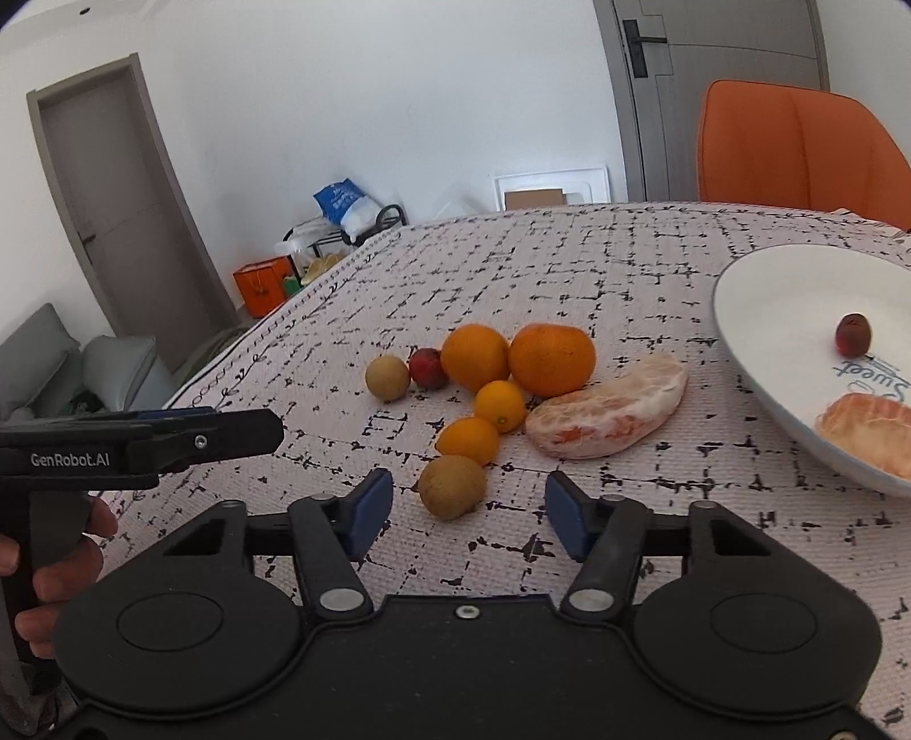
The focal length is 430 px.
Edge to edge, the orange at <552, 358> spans 1.7 inches.
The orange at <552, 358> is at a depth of 7.7 inches.
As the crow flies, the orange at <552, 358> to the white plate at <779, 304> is 5.9 inches.
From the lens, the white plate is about 7.9 inches away.
